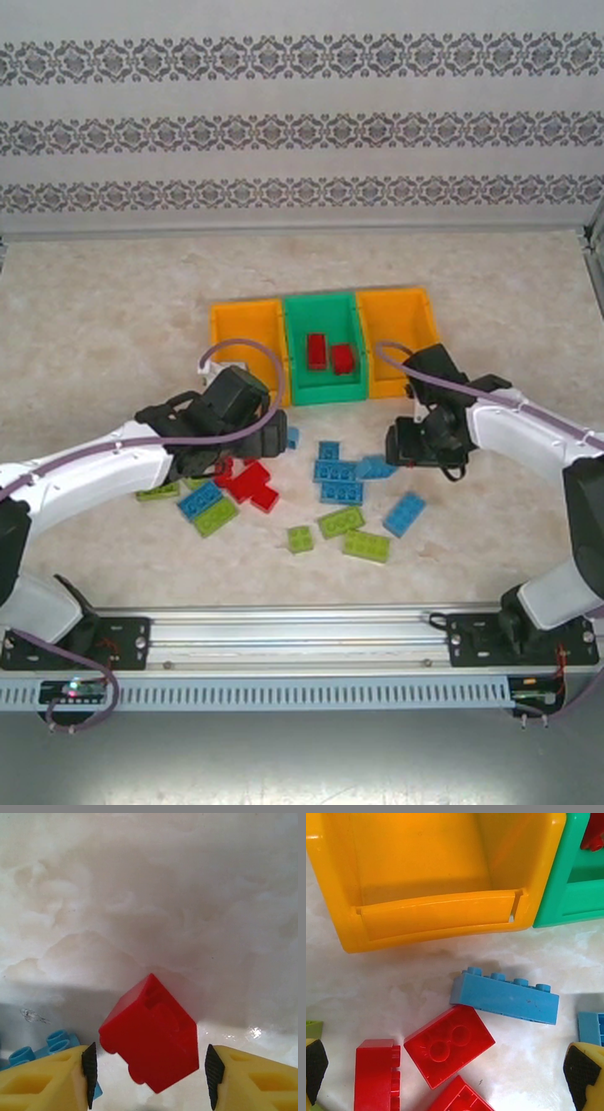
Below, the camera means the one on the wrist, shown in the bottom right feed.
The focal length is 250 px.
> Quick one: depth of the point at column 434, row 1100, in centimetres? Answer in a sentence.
The camera is separated from the point at column 434, row 1100 by 15.7 centimeters.
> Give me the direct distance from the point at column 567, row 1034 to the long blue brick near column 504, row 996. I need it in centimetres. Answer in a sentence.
In the real scene, the point at column 567, row 1034 and the long blue brick near column 504, row 996 are separated by 7.5 centimeters, point to point.
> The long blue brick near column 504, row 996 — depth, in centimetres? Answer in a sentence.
Looking through the camera, the long blue brick near column 504, row 996 is about 15.0 centimeters away.
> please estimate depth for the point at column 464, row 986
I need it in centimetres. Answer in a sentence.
From where the picture was taken, the point at column 464, row 986 is about 14.6 centimeters away.
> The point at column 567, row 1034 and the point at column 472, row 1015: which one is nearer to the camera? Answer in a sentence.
When the point at column 567, row 1034 and the point at column 472, row 1015 are compared by distance to the camera, the closer is the point at column 472, row 1015.
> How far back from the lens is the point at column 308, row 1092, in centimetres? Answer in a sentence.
The depth of the point at column 308, row 1092 is 8.1 centimeters.
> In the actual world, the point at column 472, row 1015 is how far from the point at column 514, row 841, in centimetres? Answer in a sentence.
As the crow flies, the point at column 472, row 1015 to the point at column 514, row 841 is 11.1 centimeters.
